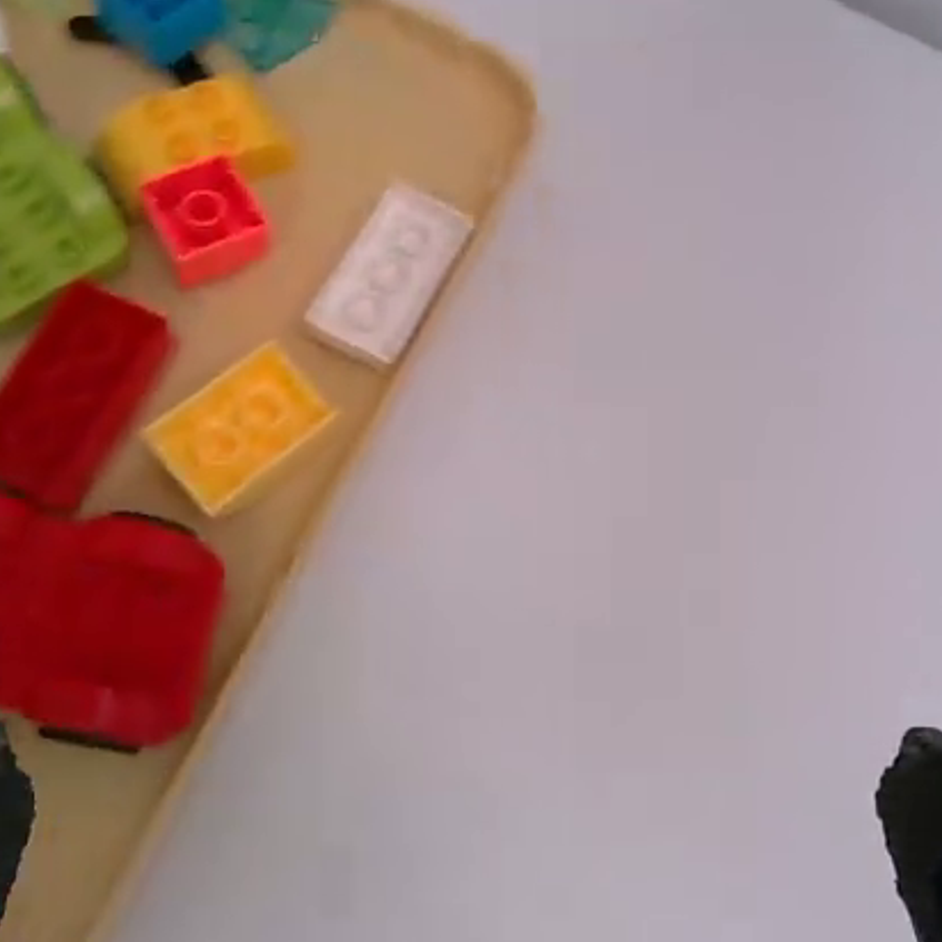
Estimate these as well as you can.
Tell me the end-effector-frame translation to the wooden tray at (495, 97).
1.8cm right, 4.4cm up and 30.0cm forward.
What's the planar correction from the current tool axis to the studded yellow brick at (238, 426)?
6.2cm left and 3.6cm down.
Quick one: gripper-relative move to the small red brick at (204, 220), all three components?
8.1cm left, 1.2cm up and 22.7cm forward.
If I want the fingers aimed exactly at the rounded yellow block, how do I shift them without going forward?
8.5cm left and 3.8cm up.
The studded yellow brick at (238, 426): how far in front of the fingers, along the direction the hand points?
16.8cm.
